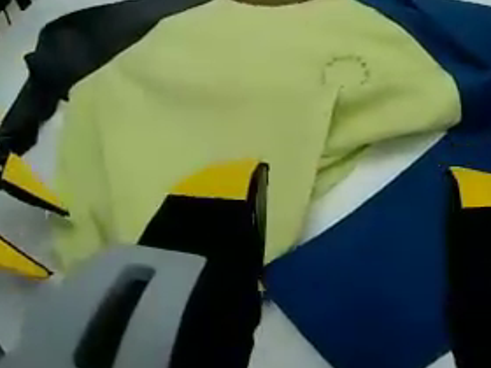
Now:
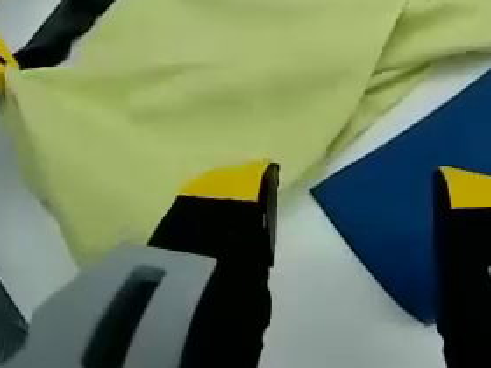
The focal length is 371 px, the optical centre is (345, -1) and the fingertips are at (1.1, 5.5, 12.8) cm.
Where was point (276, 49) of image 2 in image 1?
[220, 139]
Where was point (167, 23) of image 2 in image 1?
[120, 112]
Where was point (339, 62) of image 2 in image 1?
[285, 149]
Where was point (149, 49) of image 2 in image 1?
[106, 140]
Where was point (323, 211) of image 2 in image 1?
[276, 298]
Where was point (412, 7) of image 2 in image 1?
[347, 94]
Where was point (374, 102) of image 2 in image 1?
[319, 188]
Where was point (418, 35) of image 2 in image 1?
[356, 121]
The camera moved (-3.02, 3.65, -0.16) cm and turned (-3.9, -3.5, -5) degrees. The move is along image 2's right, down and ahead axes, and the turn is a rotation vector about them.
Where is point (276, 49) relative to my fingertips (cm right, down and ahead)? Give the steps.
In image 1: (220, 139)
Lens distortion: too large to triangulate
Depth by eye: about 22.9 cm
Right of the camera: about -4.4 cm
Down from the camera: about 3.2 cm
From the fingertips = (right, down, depth) - fingertips = (-4.4, 3.2, 22.9) - (1.1, 5.5, 12.8) = (-5.5, -2.3, 10.1) cm
Between the fingers? no
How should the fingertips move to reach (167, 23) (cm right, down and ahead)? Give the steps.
In image 1: (120, 112)
Lens distortion: too large to triangulate
Depth by eye: about 26.0 cm
Right of the camera: about -13.6 cm
Down from the camera: about 1.9 cm
From the fingertips = (right, down, depth) - fingertips = (-13.6, 1.9, 26.0) - (1.1, 5.5, 12.8) = (-14.7, -3.6, 13.2) cm
Between the fingers? no
